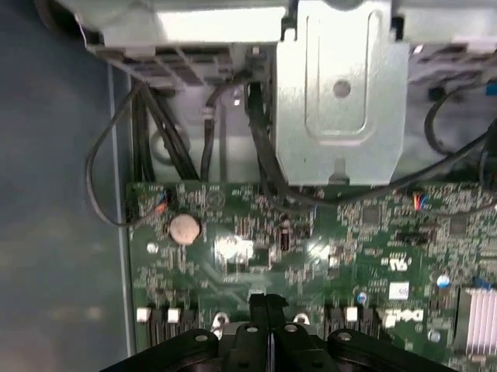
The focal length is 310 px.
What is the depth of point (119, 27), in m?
0.114
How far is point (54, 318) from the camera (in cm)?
13.8
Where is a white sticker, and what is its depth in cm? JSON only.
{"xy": [399, 288], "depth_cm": 20.9}
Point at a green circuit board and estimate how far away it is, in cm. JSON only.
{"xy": [382, 256], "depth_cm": 20.7}
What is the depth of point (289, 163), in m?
0.118
